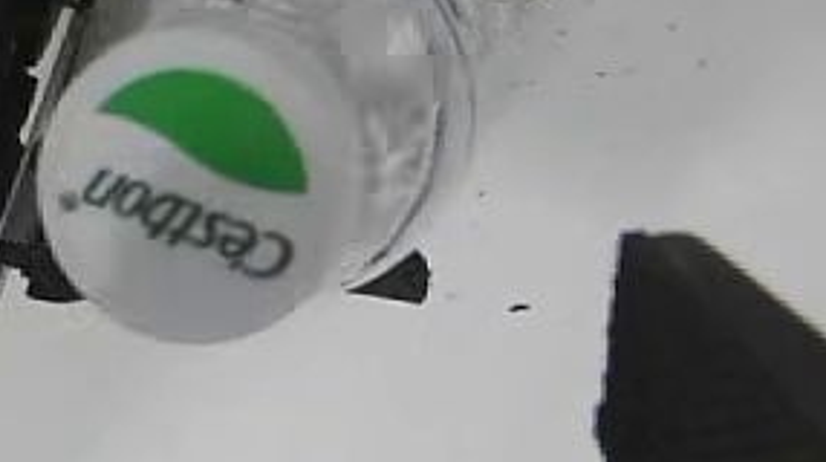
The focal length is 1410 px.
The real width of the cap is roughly 3.1 centimetres.
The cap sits 13.6 centimetres from the camera.
